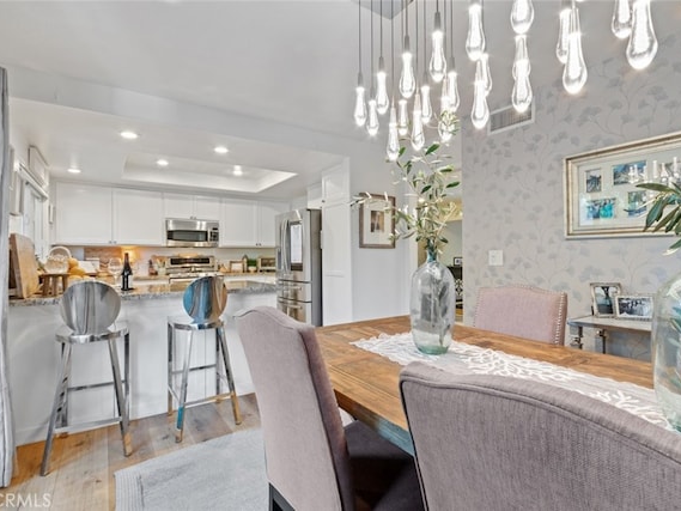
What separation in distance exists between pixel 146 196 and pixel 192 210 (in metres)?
0.61

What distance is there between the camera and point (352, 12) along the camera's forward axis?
5.80 feet

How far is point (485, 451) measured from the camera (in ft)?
1.43

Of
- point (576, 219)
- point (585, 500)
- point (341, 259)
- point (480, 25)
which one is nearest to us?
point (585, 500)

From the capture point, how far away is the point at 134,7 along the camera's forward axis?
1755mm

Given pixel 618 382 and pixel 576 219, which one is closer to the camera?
pixel 618 382

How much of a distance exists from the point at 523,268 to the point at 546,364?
5.55ft

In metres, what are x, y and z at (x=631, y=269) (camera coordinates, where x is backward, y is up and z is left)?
(-2.09, -0.09, -1.77)

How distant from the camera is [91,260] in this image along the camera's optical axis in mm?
4996

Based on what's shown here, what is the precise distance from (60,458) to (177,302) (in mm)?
1081

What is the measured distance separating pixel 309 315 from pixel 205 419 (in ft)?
5.94

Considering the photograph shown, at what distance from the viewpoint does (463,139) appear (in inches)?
125

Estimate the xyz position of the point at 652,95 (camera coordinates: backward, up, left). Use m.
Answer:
(-2.01, 0.94, -1.83)

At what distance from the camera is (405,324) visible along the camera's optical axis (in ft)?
6.13

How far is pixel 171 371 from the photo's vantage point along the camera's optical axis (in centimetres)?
251

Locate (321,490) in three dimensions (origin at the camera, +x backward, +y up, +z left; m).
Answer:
(-0.88, -0.58, 0.05)

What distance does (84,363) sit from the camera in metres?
2.35

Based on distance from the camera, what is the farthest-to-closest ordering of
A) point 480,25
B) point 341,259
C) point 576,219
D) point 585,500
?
point 341,259 > point 576,219 > point 480,25 > point 585,500

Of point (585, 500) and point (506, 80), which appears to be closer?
point (585, 500)

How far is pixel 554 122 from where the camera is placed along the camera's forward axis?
8.14 ft

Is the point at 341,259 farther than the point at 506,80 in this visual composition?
Yes

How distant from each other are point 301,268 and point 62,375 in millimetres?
2550

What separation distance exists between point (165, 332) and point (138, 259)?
3.30 metres
